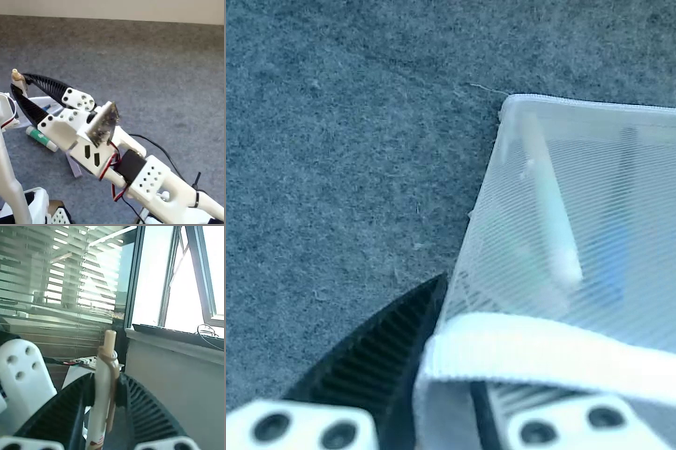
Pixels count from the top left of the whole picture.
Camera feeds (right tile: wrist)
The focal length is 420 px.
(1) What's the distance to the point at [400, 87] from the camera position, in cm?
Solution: About 26.2 cm
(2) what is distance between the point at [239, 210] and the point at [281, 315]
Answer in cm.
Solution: About 7.2 cm
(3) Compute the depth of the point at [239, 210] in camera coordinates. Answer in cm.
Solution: About 27.4 cm
